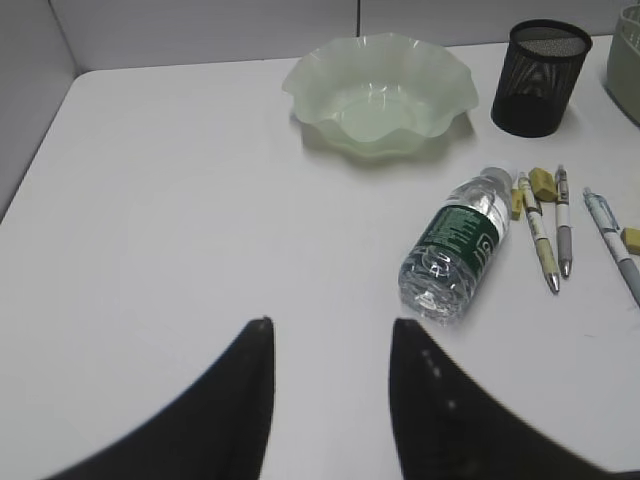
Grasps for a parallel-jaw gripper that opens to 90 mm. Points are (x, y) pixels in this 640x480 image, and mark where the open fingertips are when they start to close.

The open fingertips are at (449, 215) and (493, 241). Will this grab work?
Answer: No

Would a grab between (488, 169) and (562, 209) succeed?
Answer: No

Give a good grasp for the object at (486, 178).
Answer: [[436, 201], [520, 234]]

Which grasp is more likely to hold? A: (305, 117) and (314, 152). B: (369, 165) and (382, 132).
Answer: B

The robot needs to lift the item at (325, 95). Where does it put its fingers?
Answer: [[274, 114], [327, 106]]

